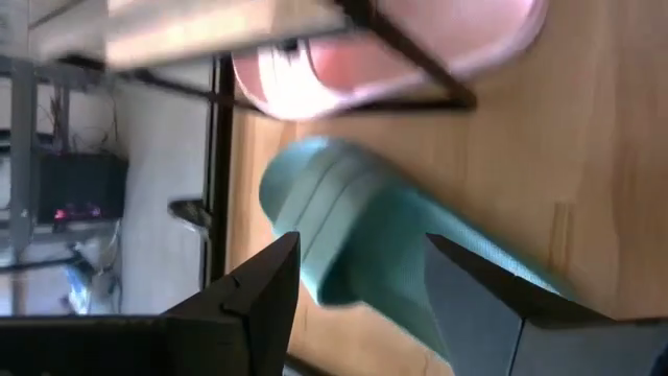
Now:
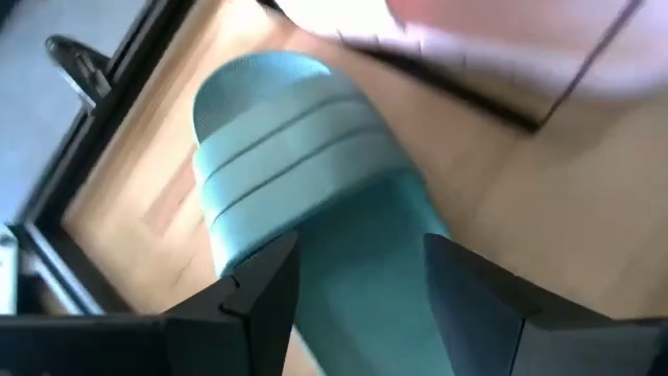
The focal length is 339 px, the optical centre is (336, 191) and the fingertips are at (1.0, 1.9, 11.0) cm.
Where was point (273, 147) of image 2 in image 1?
[310, 214]
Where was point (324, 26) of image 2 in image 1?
[310, 112]
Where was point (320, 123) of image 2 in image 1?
[330, 184]
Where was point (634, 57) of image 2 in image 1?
[498, 37]
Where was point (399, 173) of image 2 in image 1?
[390, 189]
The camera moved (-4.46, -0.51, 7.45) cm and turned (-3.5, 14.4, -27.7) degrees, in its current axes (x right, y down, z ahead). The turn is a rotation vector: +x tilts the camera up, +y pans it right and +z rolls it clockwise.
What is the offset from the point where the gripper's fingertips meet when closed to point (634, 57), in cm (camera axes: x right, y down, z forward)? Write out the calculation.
Same point in image 1: (498, 37)
Lens distortion: small
Without the rotation = (498, 37) rotated by (3.5, -14.4, 27.7) degrees = (459, 97)
Shift in x = 459 - 634 = -175 px
Pixels from centre = 459 - 336 = 123 px
Depth = (focal length * move right - pixels from centre * move ahead) / shift = (339 * (-4.46) - 123 * 7.45) / (-175) = (-1511.94 - 916.35) / (-175) = -2428.29 / (-175) = 13.9 cm
Right of the camera ≈ 12.4 cm
Down from the camera ≈ -5.5 cm
Offset = (right, down, depth) - fingertips = (12.4, -5.5, 13.9) - (1.0, 1.9, 11.0) = (11.4, -7.4, 2.9) cm
Is that point where the fingertips would close? no
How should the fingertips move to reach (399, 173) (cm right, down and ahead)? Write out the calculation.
Same point in image 1: (390, 189)
Lens distortion: small
Without the rotation = (390, 189) rotated by (3.5, -14.4, 27.7) degrees = (307, 174)
Shift in x = 307 - 399 = -92 px
Pixels from centre = 307 - 336 = -29 px
Depth = (focal length * move right - pixels from centre * move ahead) / shift = (339 * (-4.46) - (-29) * 7.45) / (-92) = (-1511.94 - (-216.05)) / (-92) = -1295.89 / (-92) = 14.1 cm
Right of the camera = (x - centre x) * depth / focal length = (399 - 336) * 14.1 / 339 = 2.6 cm
Down from the camera = (y - centre y) * depth / focal length = (173 - 191) * 14.1 / 339 = -0.7 cm
Offset = (right, down, depth) - fingertips = (2.6, -0.7, 14.1) - (1.0, 1.9, 11.0) = (1.6, -2.6, 3.1) cm
Is that point where the fingertips would close? no
